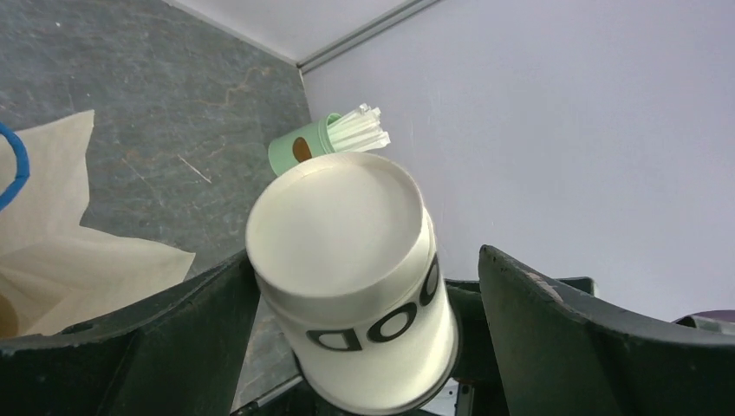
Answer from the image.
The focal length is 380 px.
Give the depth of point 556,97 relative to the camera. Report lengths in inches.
Roughly 29.3 in.

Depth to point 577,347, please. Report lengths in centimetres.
Roughly 7.6 cm.

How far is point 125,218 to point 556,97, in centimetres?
Roughly 77.8 cm.

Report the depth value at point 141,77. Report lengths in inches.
Roughly 22.8 in.

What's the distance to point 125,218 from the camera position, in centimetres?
Roughly 50.4 cm.

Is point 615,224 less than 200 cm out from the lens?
Yes.

